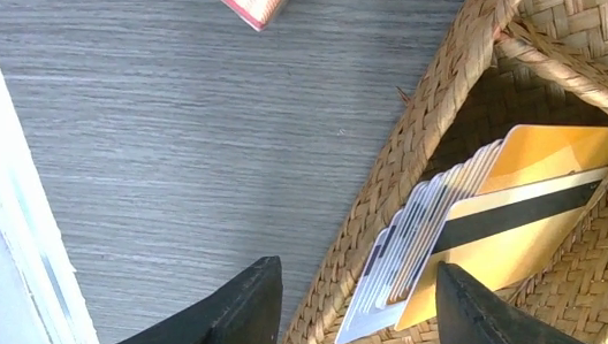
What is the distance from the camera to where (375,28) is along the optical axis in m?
0.179

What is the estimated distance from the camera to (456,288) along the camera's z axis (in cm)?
11.0

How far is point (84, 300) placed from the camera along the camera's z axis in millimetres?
283

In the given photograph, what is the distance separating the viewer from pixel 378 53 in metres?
0.183

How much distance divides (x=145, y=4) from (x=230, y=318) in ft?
0.465

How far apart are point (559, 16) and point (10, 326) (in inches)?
14.75

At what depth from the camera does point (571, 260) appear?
185 mm

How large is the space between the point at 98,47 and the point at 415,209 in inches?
5.71

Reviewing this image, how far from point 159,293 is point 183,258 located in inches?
1.24

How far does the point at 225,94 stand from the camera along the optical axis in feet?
0.674

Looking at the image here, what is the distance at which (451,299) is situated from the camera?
11.1 cm

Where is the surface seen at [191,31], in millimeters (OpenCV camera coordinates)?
(-41, -52, 197)

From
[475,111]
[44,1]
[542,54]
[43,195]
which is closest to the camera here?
[542,54]

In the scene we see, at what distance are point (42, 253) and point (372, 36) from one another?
234 mm

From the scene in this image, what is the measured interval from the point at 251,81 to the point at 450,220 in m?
0.098

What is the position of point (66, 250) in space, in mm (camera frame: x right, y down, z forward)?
(-120, 41, 267)

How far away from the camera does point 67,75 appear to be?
219mm

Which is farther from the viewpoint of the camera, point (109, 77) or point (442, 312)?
point (109, 77)

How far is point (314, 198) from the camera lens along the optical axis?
218 mm

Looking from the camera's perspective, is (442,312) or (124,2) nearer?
(442,312)

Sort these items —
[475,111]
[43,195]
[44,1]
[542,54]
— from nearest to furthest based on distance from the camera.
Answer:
[542,54], [475,111], [44,1], [43,195]

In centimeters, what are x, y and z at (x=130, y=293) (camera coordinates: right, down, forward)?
(-9.1, 6.5, 27.2)

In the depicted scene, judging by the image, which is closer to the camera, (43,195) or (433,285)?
(433,285)
